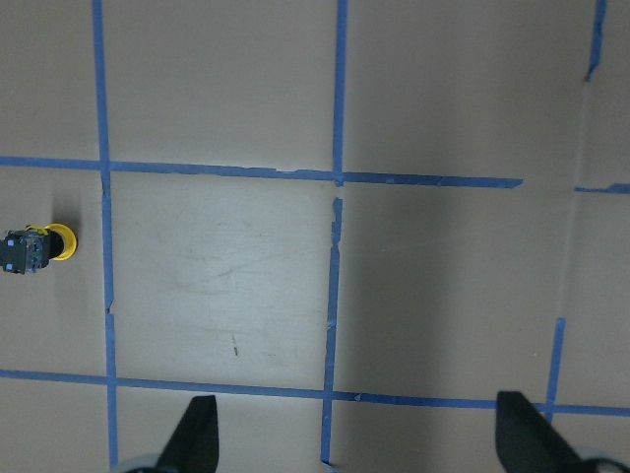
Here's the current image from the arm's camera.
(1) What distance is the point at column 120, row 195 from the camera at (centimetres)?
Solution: 48 centimetres
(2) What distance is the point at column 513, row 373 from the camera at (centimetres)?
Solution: 49 centimetres
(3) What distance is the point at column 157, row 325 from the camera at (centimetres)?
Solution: 50 centimetres
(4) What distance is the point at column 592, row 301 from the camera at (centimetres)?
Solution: 48 centimetres
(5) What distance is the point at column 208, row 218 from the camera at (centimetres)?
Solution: 48 centimetres
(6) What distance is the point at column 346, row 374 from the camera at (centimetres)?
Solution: 50 centimetres
